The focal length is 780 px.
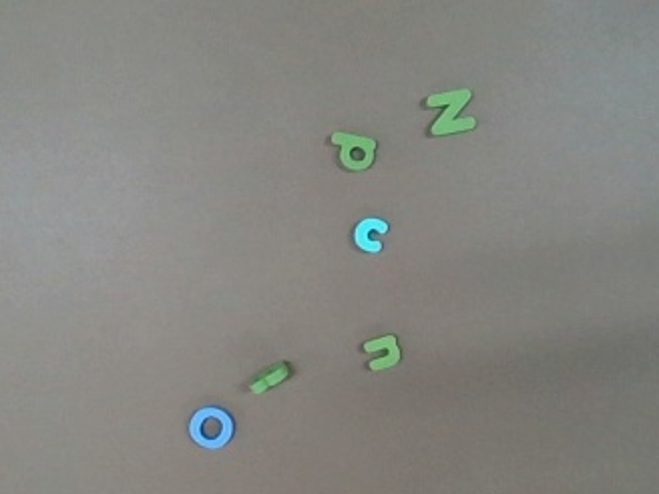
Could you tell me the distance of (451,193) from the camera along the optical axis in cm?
59.7

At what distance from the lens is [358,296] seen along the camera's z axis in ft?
1.950

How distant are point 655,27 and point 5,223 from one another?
1.645 feet

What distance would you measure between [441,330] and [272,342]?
129 millimetres

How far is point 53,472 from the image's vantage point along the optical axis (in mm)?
582

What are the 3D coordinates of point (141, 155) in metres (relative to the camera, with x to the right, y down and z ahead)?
(-0.141, -0.068, 0.580)

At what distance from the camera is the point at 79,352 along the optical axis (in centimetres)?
58.1

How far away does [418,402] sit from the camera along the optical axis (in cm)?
60.0

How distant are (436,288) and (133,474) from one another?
276 mm

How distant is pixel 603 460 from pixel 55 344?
0.434m

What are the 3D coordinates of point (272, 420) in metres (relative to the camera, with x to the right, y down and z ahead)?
(-0.044, 0.135, 0.593)

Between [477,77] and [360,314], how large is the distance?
0.193 metres

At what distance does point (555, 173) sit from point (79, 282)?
1.201 feet

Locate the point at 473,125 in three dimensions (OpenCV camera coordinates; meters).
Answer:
(0.104, -0.088, 0.596)

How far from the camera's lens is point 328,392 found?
1.952ft

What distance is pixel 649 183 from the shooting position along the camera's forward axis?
1.989 feet

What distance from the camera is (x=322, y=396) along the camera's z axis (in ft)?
1.951

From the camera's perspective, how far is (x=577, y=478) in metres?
0.610
